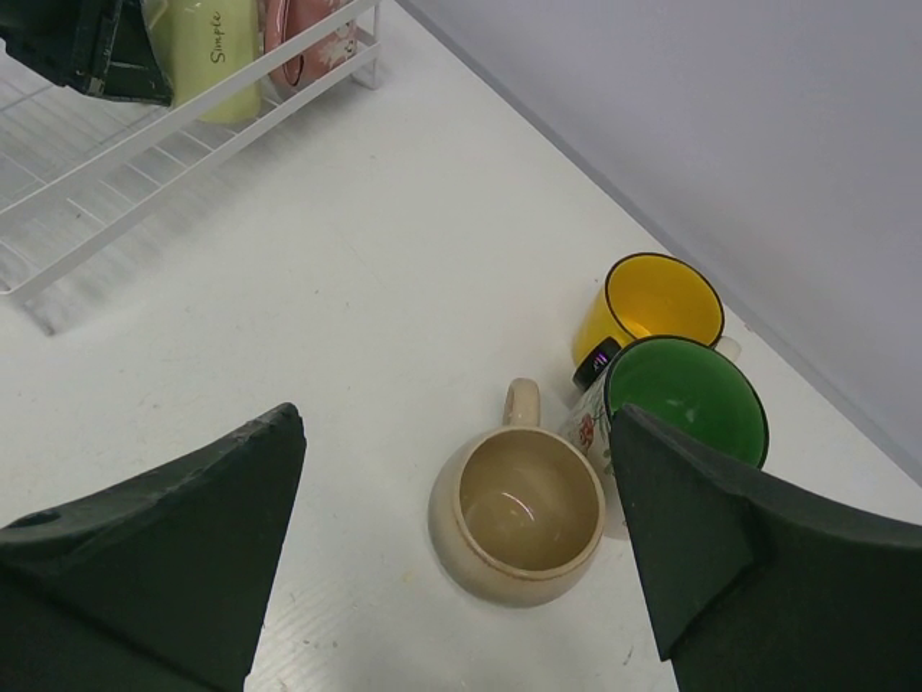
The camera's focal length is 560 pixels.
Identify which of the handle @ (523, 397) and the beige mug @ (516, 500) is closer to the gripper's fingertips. The handle.
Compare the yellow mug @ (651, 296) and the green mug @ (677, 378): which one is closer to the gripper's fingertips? The green mug.
